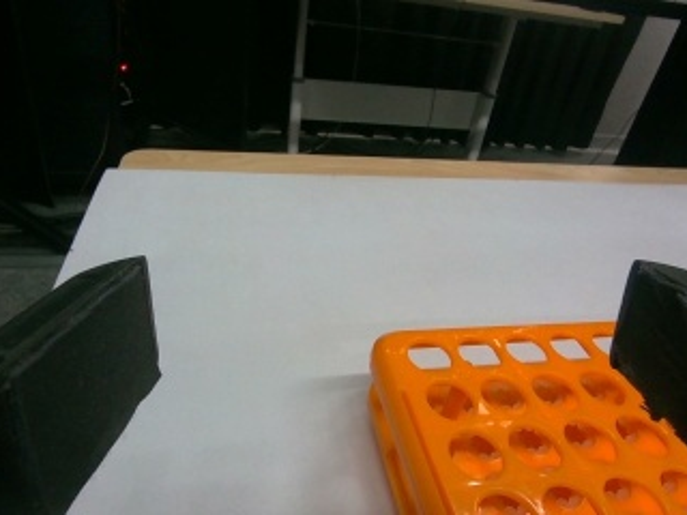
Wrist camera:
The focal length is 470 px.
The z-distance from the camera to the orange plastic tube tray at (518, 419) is 0.17 m.
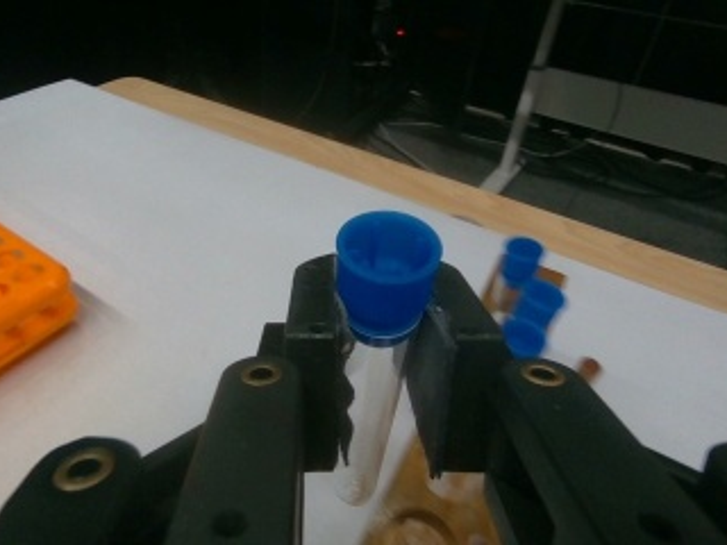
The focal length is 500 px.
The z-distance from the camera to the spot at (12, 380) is 0.28 m.
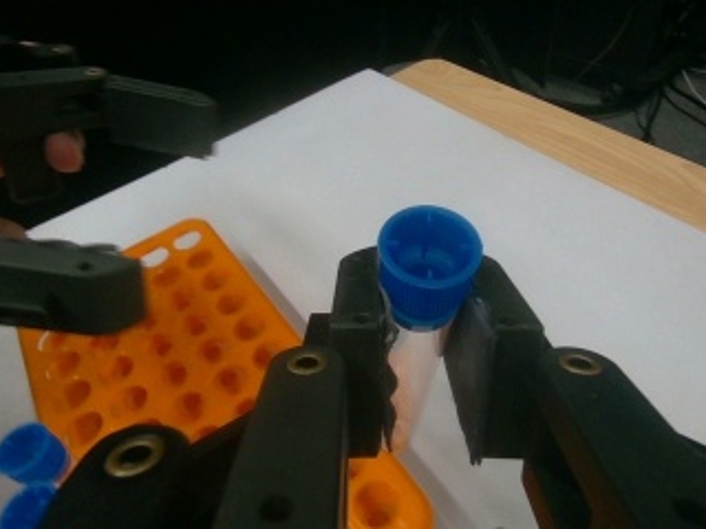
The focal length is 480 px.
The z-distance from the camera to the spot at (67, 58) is 0.18 m.
